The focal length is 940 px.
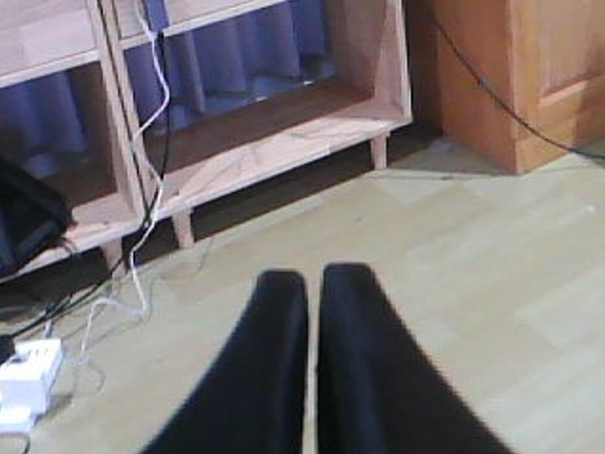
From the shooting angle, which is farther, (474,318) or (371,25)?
(371,25)

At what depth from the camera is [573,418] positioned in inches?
54.24

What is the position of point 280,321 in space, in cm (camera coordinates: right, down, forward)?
(-0.2, 1.0, 10.2)

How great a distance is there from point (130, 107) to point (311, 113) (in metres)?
0.51

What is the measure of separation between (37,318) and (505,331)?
816mm

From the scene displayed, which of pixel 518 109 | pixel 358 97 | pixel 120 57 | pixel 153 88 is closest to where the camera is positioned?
pixel 120 57

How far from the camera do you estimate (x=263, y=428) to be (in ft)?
0.27

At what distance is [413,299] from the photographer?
5.395ft

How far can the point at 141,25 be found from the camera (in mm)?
1566

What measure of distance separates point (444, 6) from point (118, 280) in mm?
845

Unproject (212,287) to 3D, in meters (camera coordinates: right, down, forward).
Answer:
(-0.164, 0.109, 1.745)

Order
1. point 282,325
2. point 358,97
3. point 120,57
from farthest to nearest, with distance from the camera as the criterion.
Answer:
point 358,97
point 120,57
point 282,325

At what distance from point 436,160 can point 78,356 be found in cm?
84.5

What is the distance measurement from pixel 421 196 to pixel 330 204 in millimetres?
186

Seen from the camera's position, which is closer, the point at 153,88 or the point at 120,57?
the point at 120,57

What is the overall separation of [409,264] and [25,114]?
2.740 feet

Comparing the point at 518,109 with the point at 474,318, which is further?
the point at 518,109

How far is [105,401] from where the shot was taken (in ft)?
5.04

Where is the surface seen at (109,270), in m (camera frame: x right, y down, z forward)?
(-0.362, 0.080, 1.804)

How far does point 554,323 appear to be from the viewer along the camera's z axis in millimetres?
1546

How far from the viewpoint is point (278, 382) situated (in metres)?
0.09

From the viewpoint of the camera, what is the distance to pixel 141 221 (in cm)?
174.7

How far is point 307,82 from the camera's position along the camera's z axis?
7.165 feet
